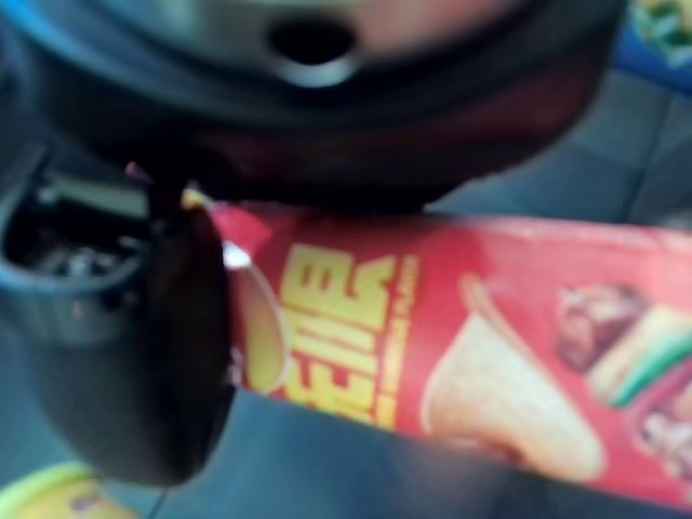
> What depth does the camera see the point at (584, 448) at?
7.5 cm.
> What's the camera depth reading for the point at (484, 416)?
8.0 cm.
> I'd like the distance from the camera to the point at (639, 329).
7.0 cm.
> Can you tell how far the point at (516, 220) is from the camera?
8.3 cm.
> Estimate the distance between the camera and the point at (105, 261).
6.0 cm.
